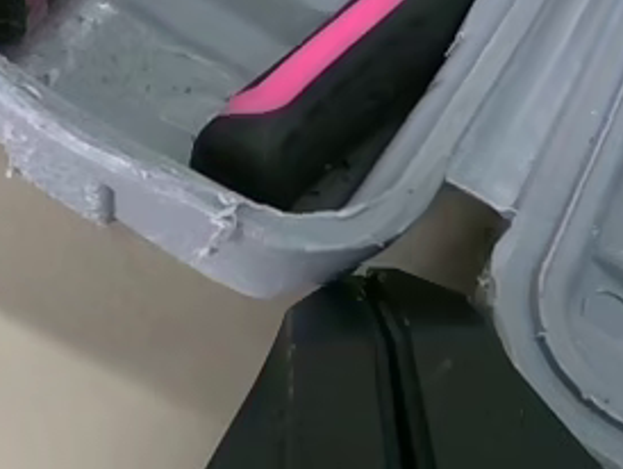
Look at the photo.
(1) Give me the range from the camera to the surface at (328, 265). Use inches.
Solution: approximately 3.5 in
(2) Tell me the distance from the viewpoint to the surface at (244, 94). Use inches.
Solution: approximately 3.8 in
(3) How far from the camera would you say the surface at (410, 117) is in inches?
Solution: approximately 4.0 in
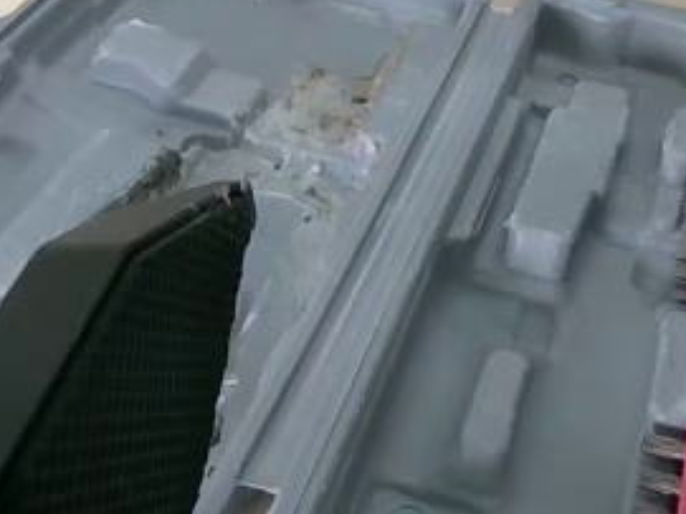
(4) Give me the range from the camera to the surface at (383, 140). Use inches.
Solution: approximately 10.0 in
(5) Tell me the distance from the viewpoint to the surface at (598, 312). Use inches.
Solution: approximately 8.8 in
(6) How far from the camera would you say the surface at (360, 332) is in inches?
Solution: approximately 8.4 in
